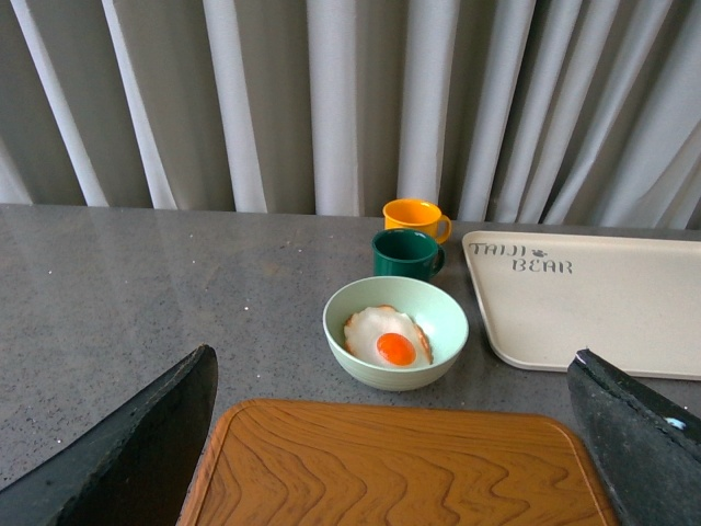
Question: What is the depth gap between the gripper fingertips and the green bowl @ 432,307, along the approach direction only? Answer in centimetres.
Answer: Approximately 28.5 centimetres.

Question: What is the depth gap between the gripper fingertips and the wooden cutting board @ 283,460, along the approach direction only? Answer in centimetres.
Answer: Approximately 13.2 centimetres.

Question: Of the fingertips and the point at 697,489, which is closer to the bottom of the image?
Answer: The point at 697,489.

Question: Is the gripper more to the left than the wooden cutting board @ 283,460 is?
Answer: No.

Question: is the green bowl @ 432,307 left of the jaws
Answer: No.

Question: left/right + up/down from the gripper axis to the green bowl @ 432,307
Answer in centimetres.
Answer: 7.5 centimetres to the right / 18.4 centimetres down.

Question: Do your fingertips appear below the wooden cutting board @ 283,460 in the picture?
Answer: No.

